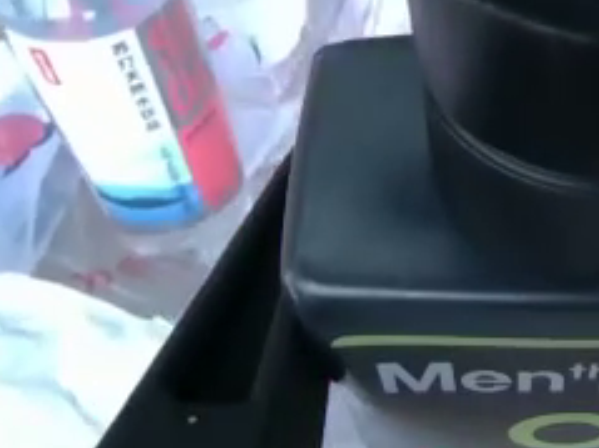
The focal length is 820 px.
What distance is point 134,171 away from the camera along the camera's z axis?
0.262 meters

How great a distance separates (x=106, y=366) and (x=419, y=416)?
152 mm

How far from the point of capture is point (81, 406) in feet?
0.785

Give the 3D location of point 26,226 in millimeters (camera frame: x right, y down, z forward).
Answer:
(-99, 0, 332)

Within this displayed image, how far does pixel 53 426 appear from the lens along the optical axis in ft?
0.793

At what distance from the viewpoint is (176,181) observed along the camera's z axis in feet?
0.893

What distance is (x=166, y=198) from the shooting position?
0.910ft

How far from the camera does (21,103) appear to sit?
0.306 m

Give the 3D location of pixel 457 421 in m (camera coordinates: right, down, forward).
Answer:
(0.020, 0.026, 0.105)

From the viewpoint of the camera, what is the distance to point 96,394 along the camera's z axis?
239 millimetres

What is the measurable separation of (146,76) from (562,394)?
17.0cm

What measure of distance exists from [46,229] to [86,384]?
0.113m

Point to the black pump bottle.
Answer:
(567, 173)

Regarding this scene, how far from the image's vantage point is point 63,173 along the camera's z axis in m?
0.339
